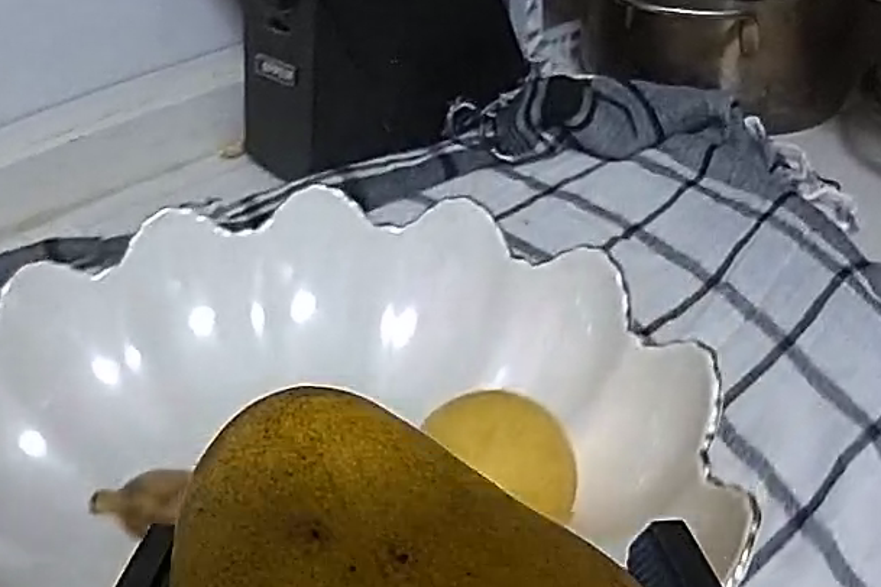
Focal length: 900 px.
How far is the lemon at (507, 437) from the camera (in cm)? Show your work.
True span ≈ 4.4 cm
Endpoints: (452, 400), (576, 483)
Span in pixels = √((576 − 452)² + (483 − 400)²) = 149 px
Depth = focal length × true span / span in pixels = 900 × 4.4 / 149 = 26.6 cm
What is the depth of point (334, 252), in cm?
35.4
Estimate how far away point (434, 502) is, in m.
0.10
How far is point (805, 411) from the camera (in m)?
0.33
